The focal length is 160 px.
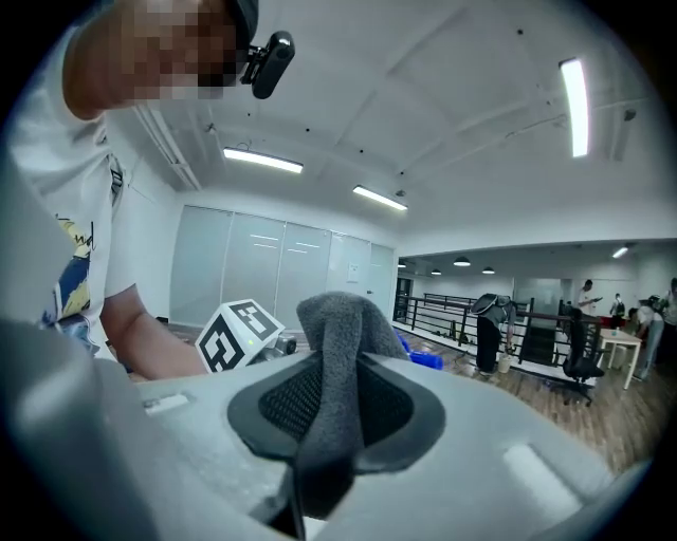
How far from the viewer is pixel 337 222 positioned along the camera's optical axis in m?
3.736

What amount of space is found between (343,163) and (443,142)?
6.440ft

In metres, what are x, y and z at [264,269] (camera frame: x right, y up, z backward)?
(-1.526, 0.021, -3.032)

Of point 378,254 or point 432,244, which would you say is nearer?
point 432,244

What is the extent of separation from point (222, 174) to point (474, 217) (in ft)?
17.259

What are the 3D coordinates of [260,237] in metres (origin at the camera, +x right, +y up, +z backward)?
(-1.618, 0.685, -2.993)

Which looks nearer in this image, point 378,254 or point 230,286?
point 230,286

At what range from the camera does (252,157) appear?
6.025 ft

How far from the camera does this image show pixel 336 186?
3.666 m

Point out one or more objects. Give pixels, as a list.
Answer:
- black office chair [581, 360]
- black railing [450, 316]
- bare forearm [149, 343]
- fuzzy dark grey cloth [341, 322]

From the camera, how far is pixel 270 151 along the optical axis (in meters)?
2.561

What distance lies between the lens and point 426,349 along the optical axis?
2813 millimetres

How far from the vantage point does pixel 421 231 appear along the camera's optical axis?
12.707ft

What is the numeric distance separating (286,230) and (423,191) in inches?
134.27

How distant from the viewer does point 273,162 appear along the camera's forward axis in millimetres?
1970

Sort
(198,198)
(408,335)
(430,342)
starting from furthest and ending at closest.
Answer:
(408,335)
(430,342)
(198,198)

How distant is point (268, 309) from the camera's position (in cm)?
304.3

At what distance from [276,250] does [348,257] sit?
5.506ft
